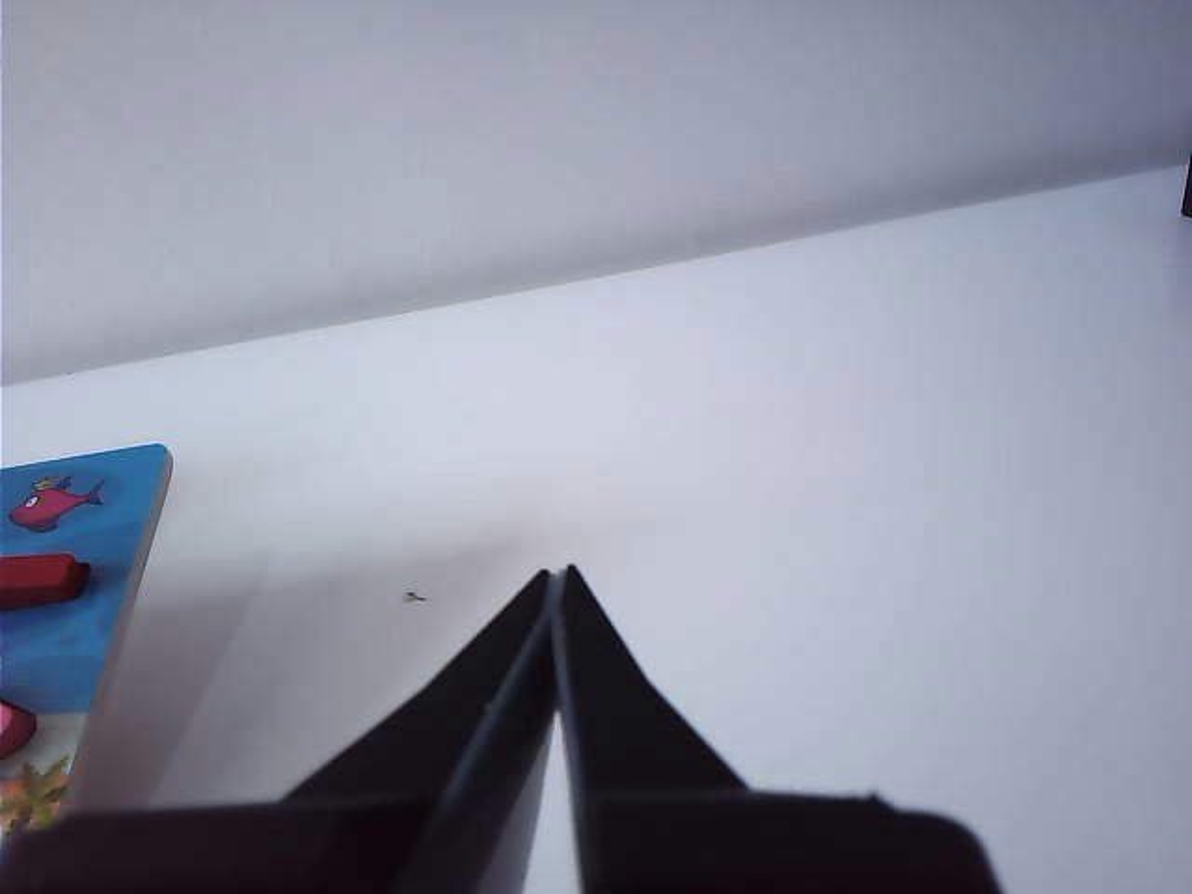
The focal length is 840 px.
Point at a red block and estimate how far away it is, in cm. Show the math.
Position in the image: (43, 578)
Opposite edges: (42, 556), (45, 604)
Size in the image = √((45 − 42)² + (604 − 556)²) = 48 px
True size ≈ 1.5 cm
Depth = focal length × true size ÷ size in the image = 840 × 1.5 ÷ 48 = 26.2 cm
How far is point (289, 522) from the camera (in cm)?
37.3
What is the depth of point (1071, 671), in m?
0.239
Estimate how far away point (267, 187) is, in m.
0.543
